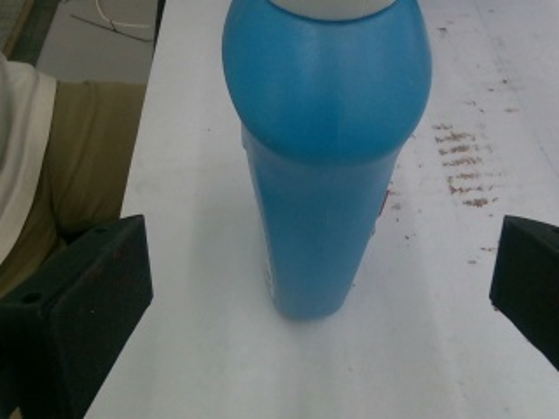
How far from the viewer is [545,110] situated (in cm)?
29.2

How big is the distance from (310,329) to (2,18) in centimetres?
166.1

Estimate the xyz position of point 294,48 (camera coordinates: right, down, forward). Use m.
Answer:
(0.003, -0.033, 0.078)

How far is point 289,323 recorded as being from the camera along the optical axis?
22.0cm

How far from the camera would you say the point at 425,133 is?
0.284 metres

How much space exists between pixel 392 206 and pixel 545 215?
102mm

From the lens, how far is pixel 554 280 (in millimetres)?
76

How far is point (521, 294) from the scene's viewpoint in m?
0.086

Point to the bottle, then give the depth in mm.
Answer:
(325,157), 86 mm

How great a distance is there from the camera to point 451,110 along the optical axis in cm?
29.4

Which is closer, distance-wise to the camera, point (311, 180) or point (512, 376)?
point (311, 180)

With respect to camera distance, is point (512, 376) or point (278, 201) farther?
point (512, 376)

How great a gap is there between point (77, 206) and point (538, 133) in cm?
43.7

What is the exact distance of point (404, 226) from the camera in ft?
0.812

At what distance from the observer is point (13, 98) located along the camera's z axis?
0.380m

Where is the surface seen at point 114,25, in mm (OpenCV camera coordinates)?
(-583, -651, 1338)

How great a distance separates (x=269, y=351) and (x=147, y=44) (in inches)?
52.36

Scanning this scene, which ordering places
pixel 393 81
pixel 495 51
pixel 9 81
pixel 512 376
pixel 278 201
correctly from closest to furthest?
pixel 393 81
pixel 278 201
pixel 512 376
pixel 495 51
pixel 9 81
